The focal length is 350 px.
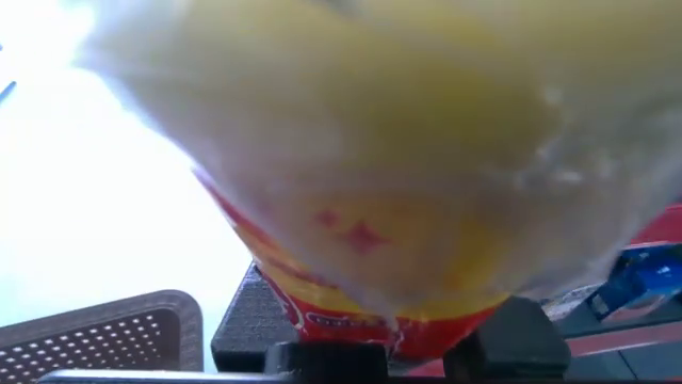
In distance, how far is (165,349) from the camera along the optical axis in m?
0.320
